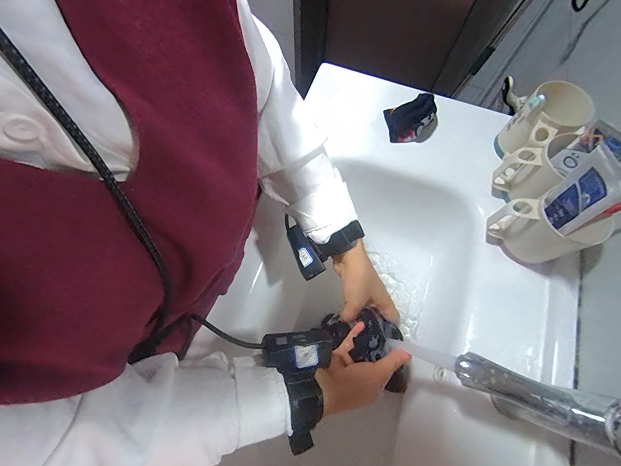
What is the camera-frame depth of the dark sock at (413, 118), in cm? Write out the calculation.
Edges: (384, 118), (436, 118)
Physical size across the line of sight ~ 9.0 cm
Size in the image = 436 - 384 = 52 px
Focal length ~ 300 px
Depth = focal length * physical size / size in the image = 300 * 9.0 / 52 = 51.9 cm
